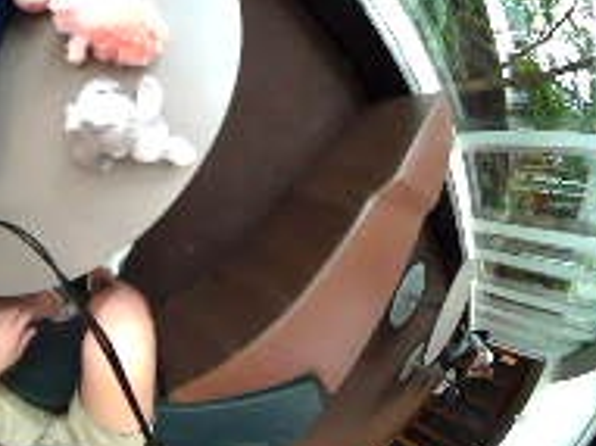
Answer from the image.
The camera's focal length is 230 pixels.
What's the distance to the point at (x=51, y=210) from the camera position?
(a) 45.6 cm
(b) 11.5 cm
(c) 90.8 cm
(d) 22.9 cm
(d) 22.9 cm
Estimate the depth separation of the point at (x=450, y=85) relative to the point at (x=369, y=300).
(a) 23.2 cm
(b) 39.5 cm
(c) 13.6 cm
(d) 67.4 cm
(b) 39.5 cm
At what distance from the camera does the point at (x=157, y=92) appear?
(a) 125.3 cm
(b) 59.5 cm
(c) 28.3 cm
(c) 28.3 cm
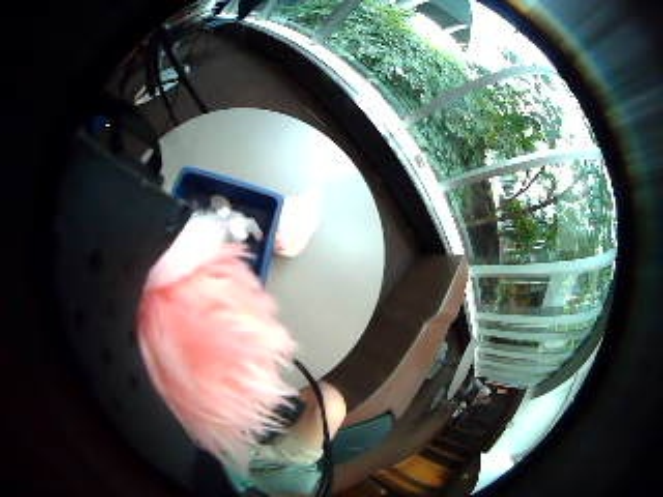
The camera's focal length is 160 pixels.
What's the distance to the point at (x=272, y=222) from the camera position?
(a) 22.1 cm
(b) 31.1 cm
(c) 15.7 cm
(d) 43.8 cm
(b) 31.1 cm
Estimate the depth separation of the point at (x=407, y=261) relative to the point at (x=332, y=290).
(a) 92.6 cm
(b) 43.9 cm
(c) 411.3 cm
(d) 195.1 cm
(a) 92.6 cm
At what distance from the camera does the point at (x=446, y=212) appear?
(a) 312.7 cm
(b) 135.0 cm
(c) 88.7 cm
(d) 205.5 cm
(b) 135.0 cm
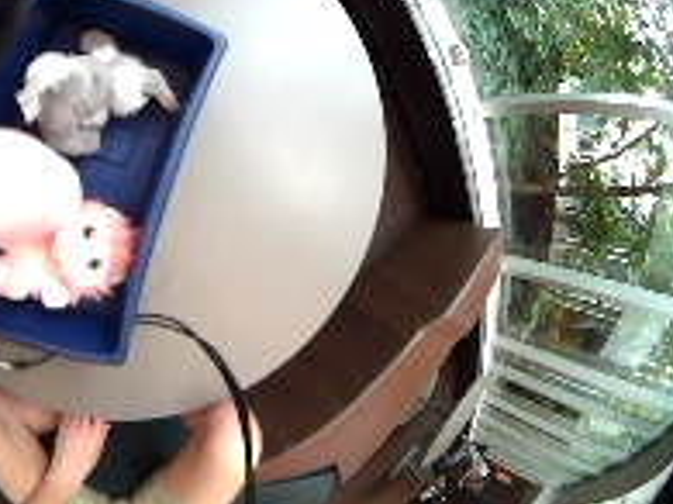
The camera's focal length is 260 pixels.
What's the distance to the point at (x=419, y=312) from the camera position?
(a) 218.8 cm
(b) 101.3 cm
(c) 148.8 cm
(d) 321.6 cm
(b) 101.3 cm
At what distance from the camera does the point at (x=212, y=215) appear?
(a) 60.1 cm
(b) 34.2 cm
(b) 34.2 cm
